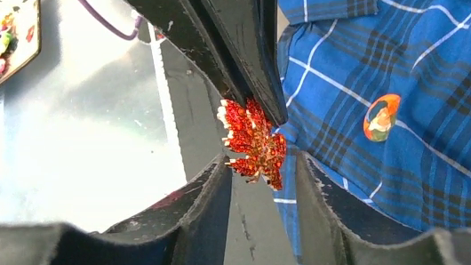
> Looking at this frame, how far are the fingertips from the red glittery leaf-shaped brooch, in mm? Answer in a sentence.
I estimate 14 millimeters.
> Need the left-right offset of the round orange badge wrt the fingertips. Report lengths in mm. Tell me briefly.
Maybe 98 millimeters to the right.
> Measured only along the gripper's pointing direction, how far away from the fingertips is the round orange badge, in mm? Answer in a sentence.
It's 108 millimeters.
